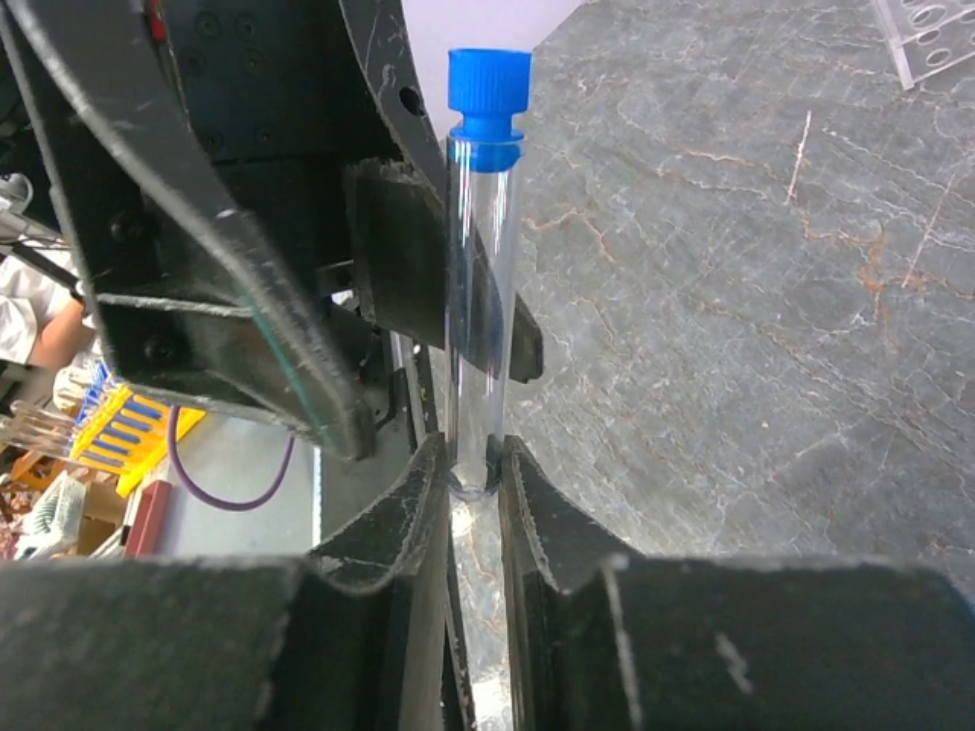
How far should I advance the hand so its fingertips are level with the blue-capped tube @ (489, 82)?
About 0.006 m, forward only.
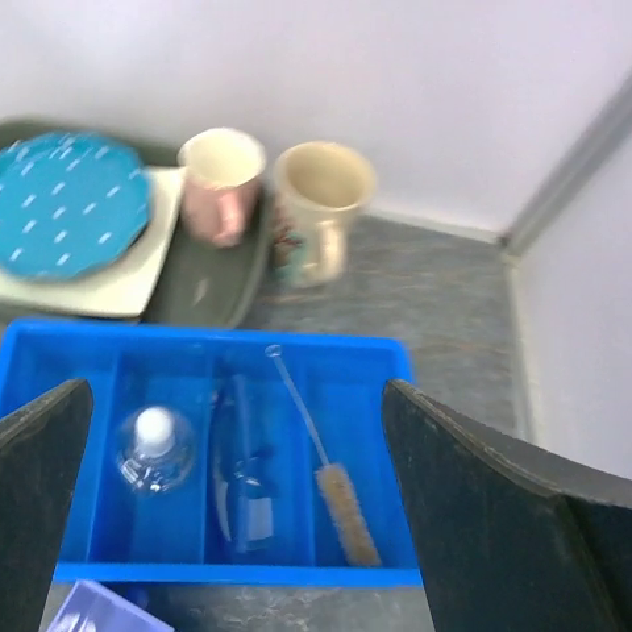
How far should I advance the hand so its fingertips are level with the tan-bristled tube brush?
About 0.088 m, forward only.
